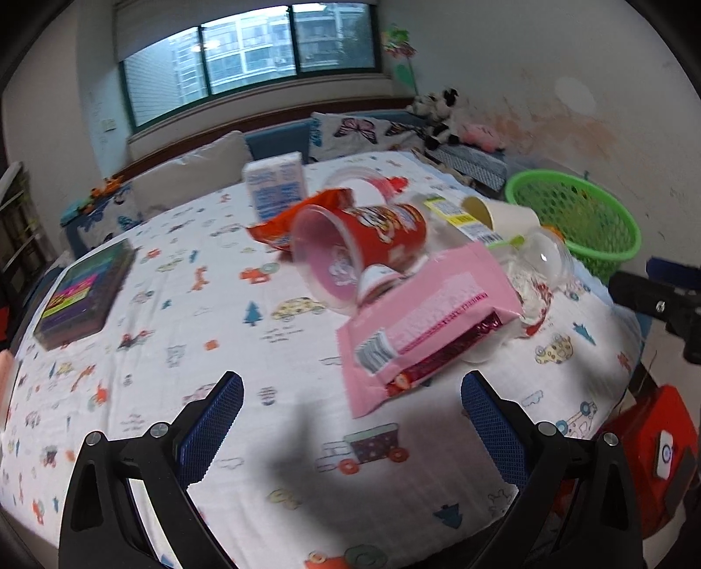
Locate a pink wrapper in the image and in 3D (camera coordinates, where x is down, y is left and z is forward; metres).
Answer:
(421, 324), at (0.014, -0.039, 0.142)

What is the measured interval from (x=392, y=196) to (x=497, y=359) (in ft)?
0.73

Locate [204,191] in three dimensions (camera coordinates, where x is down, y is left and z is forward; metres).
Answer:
(-0.461, 0.629, 0.987)

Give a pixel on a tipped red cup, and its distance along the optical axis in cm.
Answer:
(364,245), 19.5 cm

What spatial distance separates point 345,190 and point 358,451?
19.9 centimetres

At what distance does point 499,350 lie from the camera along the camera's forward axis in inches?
7.40

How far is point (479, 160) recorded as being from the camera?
3.308ft

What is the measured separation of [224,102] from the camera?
135.6 centimetres

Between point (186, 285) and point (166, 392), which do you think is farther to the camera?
point (186, 285)

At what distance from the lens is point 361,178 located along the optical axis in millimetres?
310

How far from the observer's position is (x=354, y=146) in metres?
1.12

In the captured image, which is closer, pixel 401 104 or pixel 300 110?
pixel 300 110

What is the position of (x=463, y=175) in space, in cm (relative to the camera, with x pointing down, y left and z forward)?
(-57.1, -52.8, 108.2)

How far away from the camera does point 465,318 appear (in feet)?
0.41

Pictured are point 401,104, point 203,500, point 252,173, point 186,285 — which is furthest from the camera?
point 401,104

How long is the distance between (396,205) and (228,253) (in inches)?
8.74

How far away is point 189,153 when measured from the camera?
952 mm

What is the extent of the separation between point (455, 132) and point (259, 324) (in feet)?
4.45

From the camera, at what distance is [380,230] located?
21.0 cm
